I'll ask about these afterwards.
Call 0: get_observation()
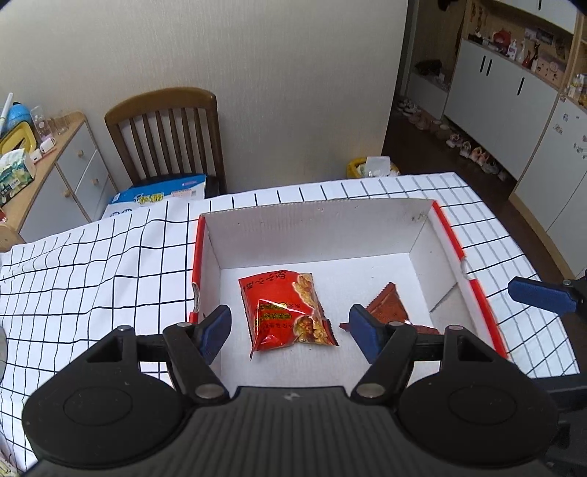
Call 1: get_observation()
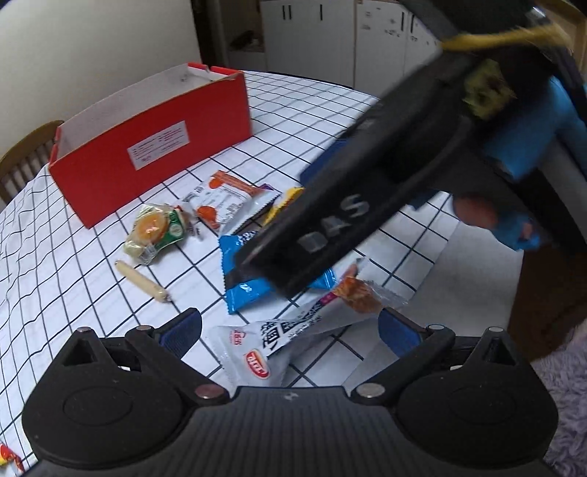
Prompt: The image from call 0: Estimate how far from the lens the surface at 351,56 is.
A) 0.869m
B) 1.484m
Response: A

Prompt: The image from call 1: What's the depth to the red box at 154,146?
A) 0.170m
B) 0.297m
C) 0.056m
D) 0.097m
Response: B

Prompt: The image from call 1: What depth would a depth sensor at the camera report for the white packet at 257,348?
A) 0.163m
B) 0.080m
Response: A

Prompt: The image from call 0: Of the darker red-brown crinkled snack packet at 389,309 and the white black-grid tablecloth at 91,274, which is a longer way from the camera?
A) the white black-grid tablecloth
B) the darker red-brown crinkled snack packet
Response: A

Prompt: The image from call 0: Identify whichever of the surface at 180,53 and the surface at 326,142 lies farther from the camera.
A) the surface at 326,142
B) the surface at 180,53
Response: A

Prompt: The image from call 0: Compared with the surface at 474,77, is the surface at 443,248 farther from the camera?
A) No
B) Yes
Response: A

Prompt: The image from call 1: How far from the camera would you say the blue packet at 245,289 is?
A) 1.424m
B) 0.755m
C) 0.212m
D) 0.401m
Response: C

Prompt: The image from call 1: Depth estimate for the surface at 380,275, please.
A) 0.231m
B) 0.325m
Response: A

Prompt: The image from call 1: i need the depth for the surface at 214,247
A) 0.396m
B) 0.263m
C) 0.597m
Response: B

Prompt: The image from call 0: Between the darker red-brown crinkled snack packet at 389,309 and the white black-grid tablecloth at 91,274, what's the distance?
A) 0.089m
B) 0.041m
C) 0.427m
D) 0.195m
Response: C

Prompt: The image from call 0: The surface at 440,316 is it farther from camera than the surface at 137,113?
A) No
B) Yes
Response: A

